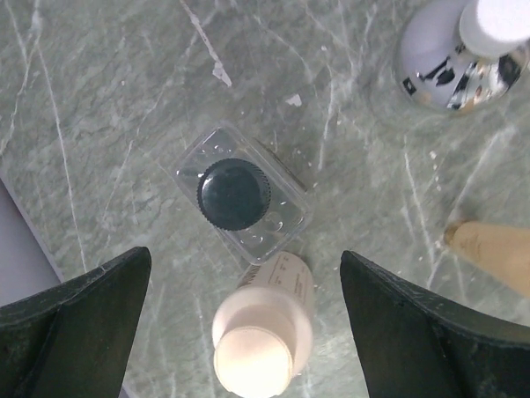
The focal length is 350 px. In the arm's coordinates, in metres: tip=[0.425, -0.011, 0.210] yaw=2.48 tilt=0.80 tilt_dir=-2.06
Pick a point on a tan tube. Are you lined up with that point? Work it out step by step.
Tan tube: at (497, 248)
Going straight down, the gripper lands at: (262, 243)
Offset right in the picture ≈ 0.149 m
Offset up in the picture ≈ -0.012 m
Picture right, in the arm's axes = (cos(yaw), sin(yaw)) = (cos(2.48), sin(2.48)) = (-0.789, 0.614)
Picture up, in the arm's axes = (-sin(yaw), cos(yaw)) = (-0.614, -0.789)
Move = offset right * picture right + offset up * picture up = 0.149 * (-0.789, 0.614) + (-0.012) * (-0.614, -0.789) = (-0.110, 0.101) m
Goal = tip + move = (0.425, -0.011) + (-0.110, 0.101) = (0.315, 0.090) m
Length of the move = sqrt((-0.110)^2 + 0.101^2) = 0.149 m
Lined up (within 0.02 m)? 0.149 >= 0.02, so no
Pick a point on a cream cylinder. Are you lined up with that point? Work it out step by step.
Cream cylinder: at (262, 329)
Going straight down, the gripper lands at: (262, 243)
Offset right in the picture ≈ -0.002 m
Offset up in the picture ≈ -0.051 m
Picture right, in the arm's axes = (cos(yaw), sin(yaw)) = (cos(2.48), sin(2.48)) = (-0.789, 0.614)
Picture up, in the arm's axes = (-sin(yaw), cos(yaw)) = (-0.614, -0.789)
Move = offset right * picture right + offset up * picture up = -0.002 * (-0.789, 0.614) + (-0.051) * (-0.614, -0.789) = (0.033, 0.039) m
Goal = tip + move = (0.425, -0.011) + (0.033, 0.039) = (0.458, 0.028) m
Length of the move = sqrt(0.033^2 + 0.039^2) = 0.051 m
Lined up (within 0.02 m)? 0.051 >= 0.02, so no
